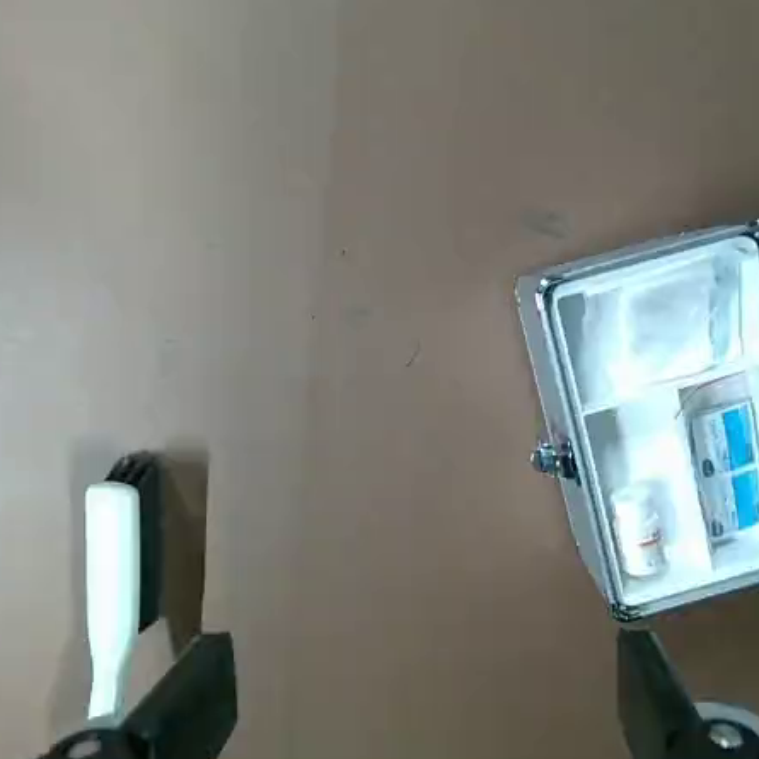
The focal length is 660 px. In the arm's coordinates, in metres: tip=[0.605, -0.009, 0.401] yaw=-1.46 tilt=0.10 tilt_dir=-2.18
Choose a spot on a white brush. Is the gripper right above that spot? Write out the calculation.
White brush: pixel (111, 500)
Going straight down, the gripper lands at: (424, 386)
Offset right in the picture ≈ -0.236 m
Offset up in the picture ≈ -0.074 m
Picture right, in the arm's axes = (cos(yaw), sin(yaw)) = (cos(-1.46), sin(-1.46)) = (0.111, -0.994)
Picture up, in the arm's axes = (-sin(yaw), cos(yaw)) = (0.994, 0.111)
Move = offset right · picture right + offset up · picture up = -0.236 · (0.111, -0.994) + (-0.074) · (0.994, 0.111) = (-0.100, 0.226) m
New position = tip + move = (0.605, -0.009) + (-0.100, 0.226) = (0.505, 0.217) m
Distance to move = √((-0.100)² + 0.226²) = 0.247 m
Lined up (within 0.02 m)? 0.247 ≥ 0.02, so no
